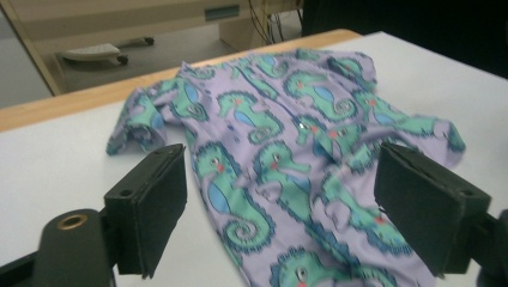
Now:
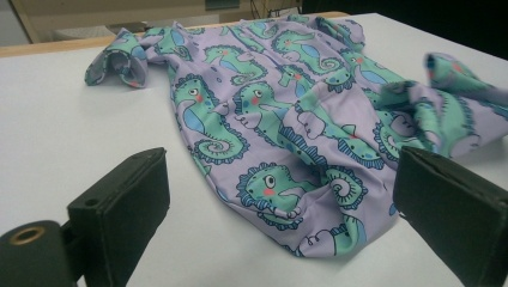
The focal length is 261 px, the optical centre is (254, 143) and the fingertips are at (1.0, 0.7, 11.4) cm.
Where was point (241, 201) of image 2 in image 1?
out of view
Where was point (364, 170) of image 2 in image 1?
[398, 270]
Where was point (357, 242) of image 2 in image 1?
out of view
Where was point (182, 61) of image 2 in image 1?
[200, 125]
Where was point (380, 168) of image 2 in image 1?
[410, 257]
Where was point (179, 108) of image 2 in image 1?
[202, 183]
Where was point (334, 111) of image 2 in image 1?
[358, 193]
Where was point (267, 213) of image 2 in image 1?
out of view
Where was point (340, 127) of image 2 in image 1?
[365, 209]
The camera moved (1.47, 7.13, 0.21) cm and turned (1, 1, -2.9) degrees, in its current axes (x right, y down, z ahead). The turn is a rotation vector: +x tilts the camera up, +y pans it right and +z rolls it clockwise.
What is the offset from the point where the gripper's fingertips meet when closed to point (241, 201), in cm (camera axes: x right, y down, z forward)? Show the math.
Match in image 1: out of view, so can't triangulate
Depth ≈ 16.9 cm
Right of the camera = (x − centre x) × depth / focal length = (241 − 254) × 16.9 / 261 = -0.8 cm
Down from the camera = (y − centre y) × depth / focal length = (201 − 143) × 16.9 / 261 = 3.8 cm
From the fingertips = (right, down, depth) − fingertips = (-0.8, 3.8, 16.9) − (1.0, 0.7, 11.4) = (-1.8, 3.1, 5.5) cm
Would closing now pinch that exact spot? no
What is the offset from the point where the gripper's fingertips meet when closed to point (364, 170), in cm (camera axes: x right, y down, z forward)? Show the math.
Match in image 1: (398, 270)
Lens distortion: small
Corrected for the turn = (398, 270) rotated by (-1, -1, 2.9) degrees = (387, 282)
Parallax in y = 282 − 170 = 112 px
Pixels from centre = 282 − 143 = 139 px
Depth = (focal length × move down − pixels from centre × move ahead) / parallax = (261 × 7.13 − 139 × 0.21) / 112 = (1860.93 − 29.19) / 112 = 1831.74 / 112 = 16.4 cm
Right of the camera = (x − centre x) × depth / focal length = (364 − 254) × 16.4 / 261 = 6.9 cm
Down from the camera = (y − centre y) × depth / focal length = (170 − 143) × 16.4 / 261 = 1.7 cm
From the fingertips = (right, down, depth) − fingertips = (6.9, 1.7, 16.4) − (1.0, 0.7, 11.4) = (5.9, 1.0, 5.0) cm
Would closing now pinch that exact spot? no
